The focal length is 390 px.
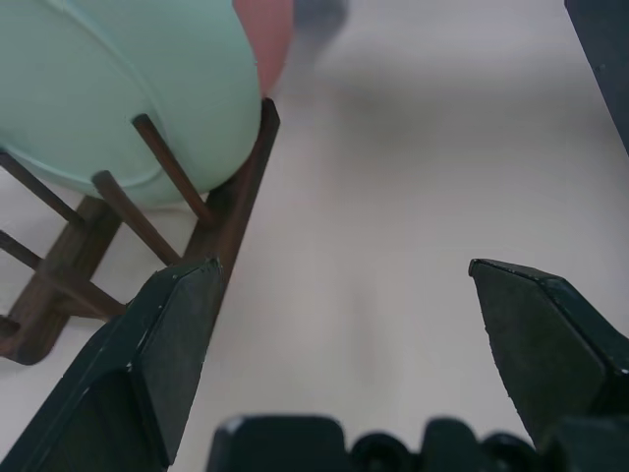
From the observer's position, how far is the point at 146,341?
6.3 cm

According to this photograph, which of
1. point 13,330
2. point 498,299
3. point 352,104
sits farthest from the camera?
point 352,104

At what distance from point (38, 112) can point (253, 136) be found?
0.331 feet

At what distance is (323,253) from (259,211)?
53 millimetres

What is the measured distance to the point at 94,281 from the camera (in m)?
0.23

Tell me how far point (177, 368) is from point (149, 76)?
0.13 meters

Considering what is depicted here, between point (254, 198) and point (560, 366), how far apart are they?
0.20m

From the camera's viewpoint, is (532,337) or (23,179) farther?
(23,179)

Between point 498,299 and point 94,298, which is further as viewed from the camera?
point 94,298

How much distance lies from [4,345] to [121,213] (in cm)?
11.6

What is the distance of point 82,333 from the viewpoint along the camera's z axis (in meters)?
0.21

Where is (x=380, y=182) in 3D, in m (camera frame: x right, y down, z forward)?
(0.040, -0.033, 0.233)

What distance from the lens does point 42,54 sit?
0.511 feet

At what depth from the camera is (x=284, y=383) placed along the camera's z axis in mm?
174

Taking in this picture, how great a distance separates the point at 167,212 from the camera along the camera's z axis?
25.2 centimetres

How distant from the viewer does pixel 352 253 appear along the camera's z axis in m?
0.21

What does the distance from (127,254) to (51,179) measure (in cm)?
6.0

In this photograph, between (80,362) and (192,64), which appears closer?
(80,362)

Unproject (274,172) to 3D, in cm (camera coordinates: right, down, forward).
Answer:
(-2.6, -4.3, 25.6)

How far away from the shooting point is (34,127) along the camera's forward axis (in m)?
0.19

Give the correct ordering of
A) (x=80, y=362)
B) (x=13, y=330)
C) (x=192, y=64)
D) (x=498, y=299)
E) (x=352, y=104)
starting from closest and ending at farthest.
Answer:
(x=80, y=362) → (x=498, y=299) → (x=192, y=64) → (x=13, y=330) → (x=352, y=104)

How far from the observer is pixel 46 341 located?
0.691ft

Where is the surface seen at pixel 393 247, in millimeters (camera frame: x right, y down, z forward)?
(42, 5, 205)
